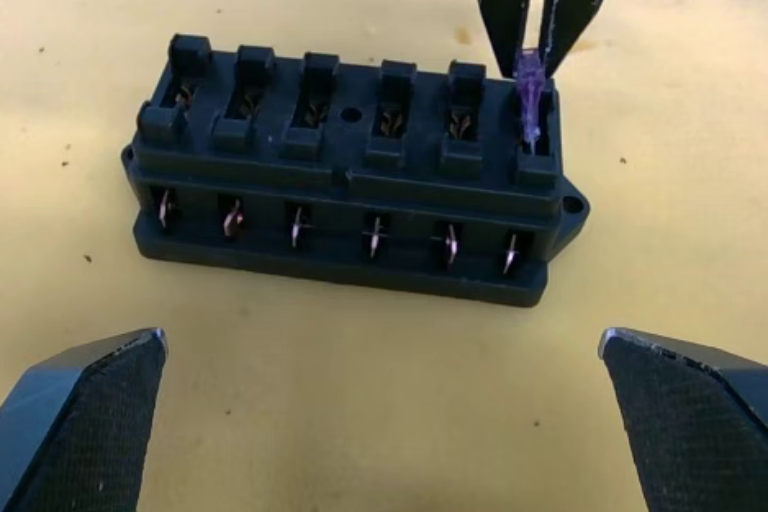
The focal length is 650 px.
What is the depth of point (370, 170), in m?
0.136
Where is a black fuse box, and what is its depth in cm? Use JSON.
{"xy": [393, 177], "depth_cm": 13.5}
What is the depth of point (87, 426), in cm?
7.2
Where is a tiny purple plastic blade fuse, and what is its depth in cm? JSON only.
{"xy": [528, 64], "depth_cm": 13.9}
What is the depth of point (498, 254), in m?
0.143
